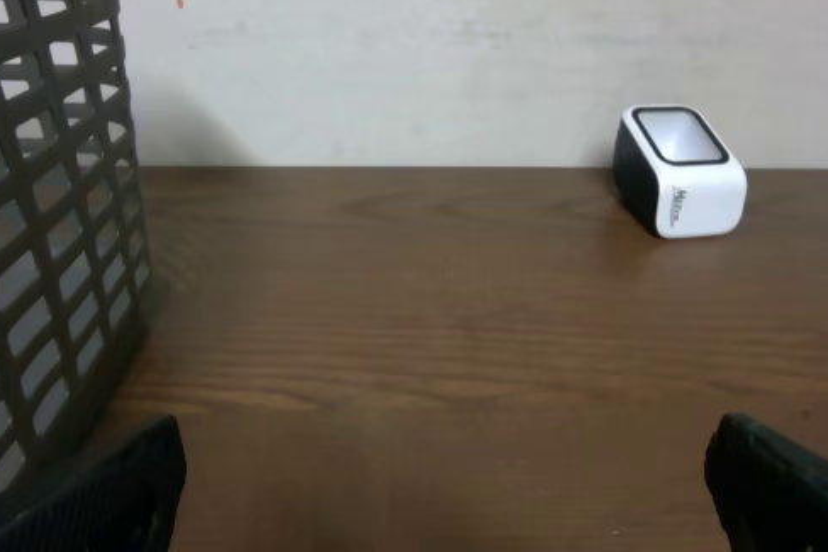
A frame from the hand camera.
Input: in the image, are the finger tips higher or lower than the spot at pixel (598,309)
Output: lower
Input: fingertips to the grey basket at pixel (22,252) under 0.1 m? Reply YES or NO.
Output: NO
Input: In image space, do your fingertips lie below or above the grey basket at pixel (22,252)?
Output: below
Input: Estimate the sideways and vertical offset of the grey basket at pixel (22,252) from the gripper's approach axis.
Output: left: 0.166 m / down: 0.024 m
